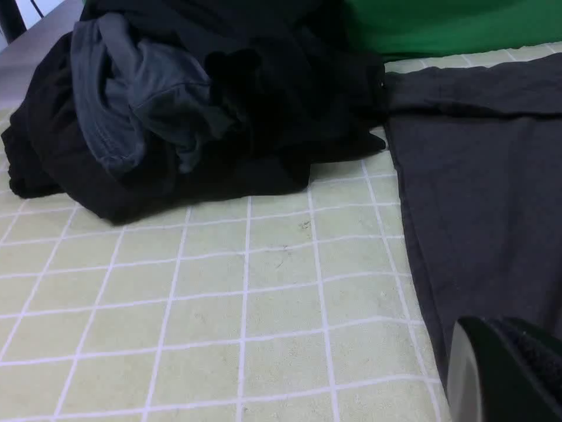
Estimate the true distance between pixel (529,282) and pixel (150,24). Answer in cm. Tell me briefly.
A string stretched from pixel (529,282) to pixel (150,24) would measure 30.2 cm.
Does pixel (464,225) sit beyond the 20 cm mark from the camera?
Yes.
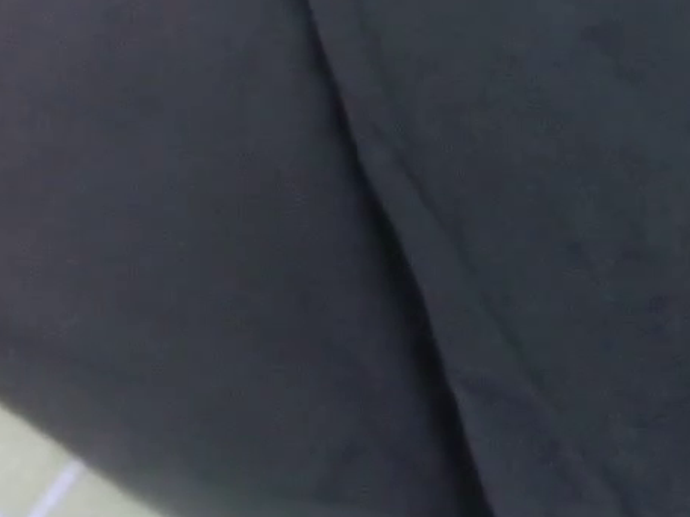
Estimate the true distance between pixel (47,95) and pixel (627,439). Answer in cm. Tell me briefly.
A string stretched from pixel (47,95) to pixel (627,439) would measure 15.3 cm.
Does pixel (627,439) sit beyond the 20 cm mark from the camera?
Yes.
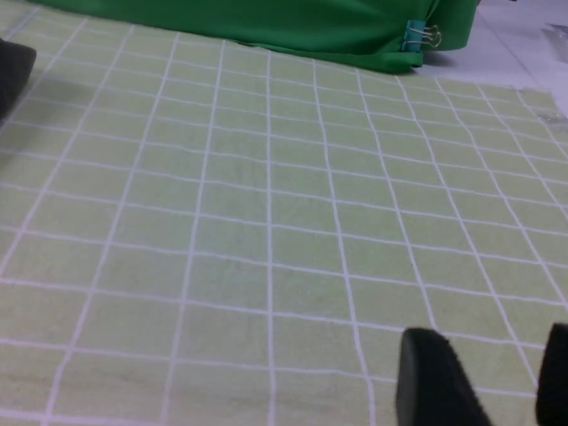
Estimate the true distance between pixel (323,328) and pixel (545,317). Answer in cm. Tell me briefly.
A string stretched from pixel (323,328) to pixel (545,317) would measure 14.6 cm.
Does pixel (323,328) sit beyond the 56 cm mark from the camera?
No.
